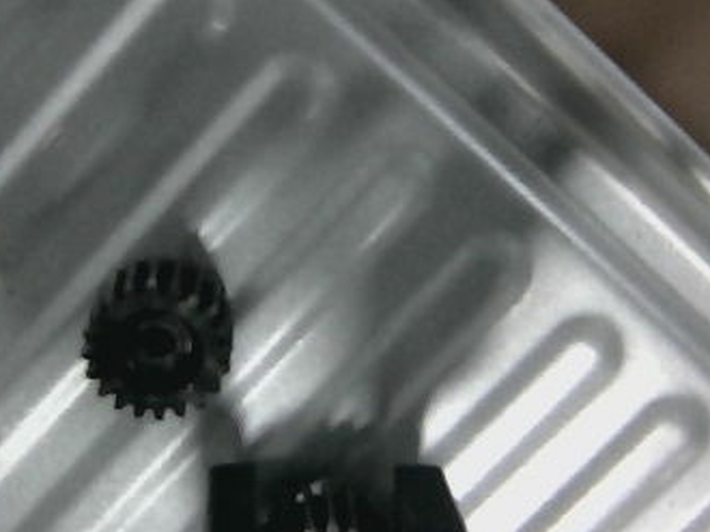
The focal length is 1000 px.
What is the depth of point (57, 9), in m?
0.14
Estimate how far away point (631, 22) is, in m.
0.14
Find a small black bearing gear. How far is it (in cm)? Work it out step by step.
Position in the image: (158, 337)
Edge pixels: (158, 259), (158, 416)
Size in the image = 416 − 259 = 157 px
Real size ≈ 2.2 cm
Distance = focal length × real size ÷ size in the image = 1000 × 2.2 ÷ 157 = 14.0 cm
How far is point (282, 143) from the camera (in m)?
0.15
